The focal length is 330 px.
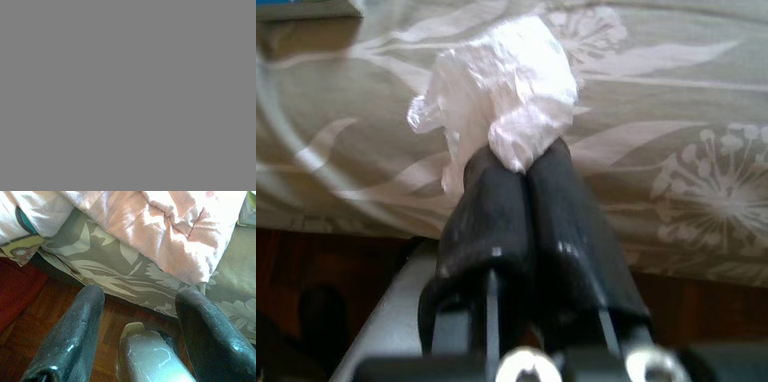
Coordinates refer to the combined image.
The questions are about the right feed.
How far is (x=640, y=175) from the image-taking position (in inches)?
6.80

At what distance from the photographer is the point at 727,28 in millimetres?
156

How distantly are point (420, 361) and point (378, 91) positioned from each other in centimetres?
14.9

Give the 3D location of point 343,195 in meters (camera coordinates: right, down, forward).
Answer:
(-0.102, 0.005, 0.195)

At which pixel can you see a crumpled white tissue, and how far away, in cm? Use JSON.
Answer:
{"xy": [504, 87], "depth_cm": 8.4}

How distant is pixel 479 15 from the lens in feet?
0.53

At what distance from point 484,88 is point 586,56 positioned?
0.09 metres

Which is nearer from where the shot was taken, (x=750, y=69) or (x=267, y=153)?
(x=750, y=69)

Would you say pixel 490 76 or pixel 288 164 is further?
pixel 288 164

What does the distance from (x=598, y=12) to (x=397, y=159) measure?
13.1 cm

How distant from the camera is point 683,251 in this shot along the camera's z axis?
0.19 metres

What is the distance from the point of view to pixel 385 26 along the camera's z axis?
0.533 ft

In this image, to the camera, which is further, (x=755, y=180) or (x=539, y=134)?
(x=755, y=180)

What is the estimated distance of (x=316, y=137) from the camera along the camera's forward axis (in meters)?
0.18

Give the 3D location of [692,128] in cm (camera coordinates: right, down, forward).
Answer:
(9.2, -3.0, 16.0)

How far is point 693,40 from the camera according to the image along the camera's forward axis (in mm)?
157

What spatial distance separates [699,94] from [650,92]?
0.02 metres

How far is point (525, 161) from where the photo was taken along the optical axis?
72 millimetres
